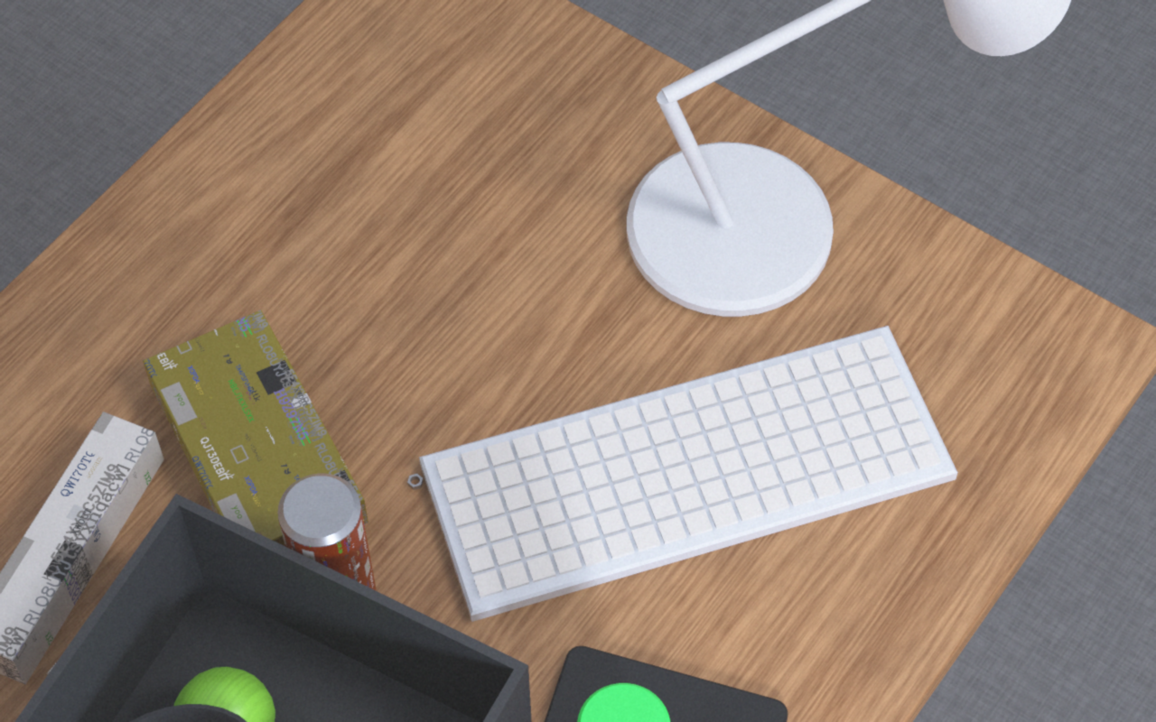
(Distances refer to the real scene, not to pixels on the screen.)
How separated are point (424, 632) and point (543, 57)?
571 millimetres

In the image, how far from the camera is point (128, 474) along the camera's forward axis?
154.9 cm

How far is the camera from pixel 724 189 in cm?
170.2

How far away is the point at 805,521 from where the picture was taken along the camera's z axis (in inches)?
61.61

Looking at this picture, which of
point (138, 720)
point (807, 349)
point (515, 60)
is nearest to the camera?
point (138, 720)

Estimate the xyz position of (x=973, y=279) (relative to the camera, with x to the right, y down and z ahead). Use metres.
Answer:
(0.297, -0.061, 1.679)

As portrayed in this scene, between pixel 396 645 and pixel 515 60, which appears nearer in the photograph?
pixel 396 645

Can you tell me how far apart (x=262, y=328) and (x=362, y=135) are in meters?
0.21

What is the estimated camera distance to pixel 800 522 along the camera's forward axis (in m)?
1.56

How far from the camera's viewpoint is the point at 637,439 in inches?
62.52

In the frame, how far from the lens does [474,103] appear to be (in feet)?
5.81

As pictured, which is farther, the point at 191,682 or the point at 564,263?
the point at 564,263

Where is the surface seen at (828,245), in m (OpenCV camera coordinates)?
(0.188, -0.087, 1.678)

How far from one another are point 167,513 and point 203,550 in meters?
0.06

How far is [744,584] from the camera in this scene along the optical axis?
1.55m

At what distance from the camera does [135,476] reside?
1.56 meters

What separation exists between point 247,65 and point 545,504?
0.47 m
